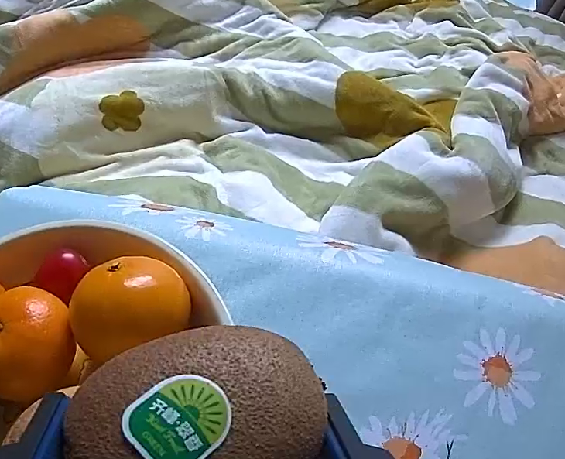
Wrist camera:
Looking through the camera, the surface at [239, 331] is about 11.1 cm away.
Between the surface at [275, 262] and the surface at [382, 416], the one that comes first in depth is the surface at [382, 416].
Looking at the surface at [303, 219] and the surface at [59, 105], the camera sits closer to the surface at [303, 219].
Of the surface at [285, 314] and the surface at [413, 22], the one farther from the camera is the surface at [413, 22].
